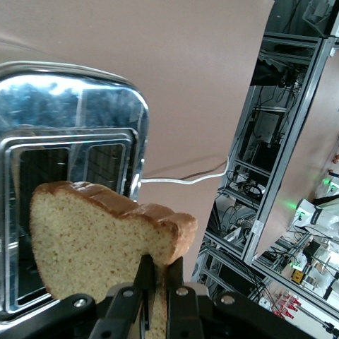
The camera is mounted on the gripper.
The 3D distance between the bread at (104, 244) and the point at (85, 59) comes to 29.8 centimeters.
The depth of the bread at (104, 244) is 17.2 centimeters.
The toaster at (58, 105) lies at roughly 18.9 centimeters from the camera.
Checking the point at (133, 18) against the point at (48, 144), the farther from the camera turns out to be the point at (133, 18).
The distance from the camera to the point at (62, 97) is 18.9 centimeters.
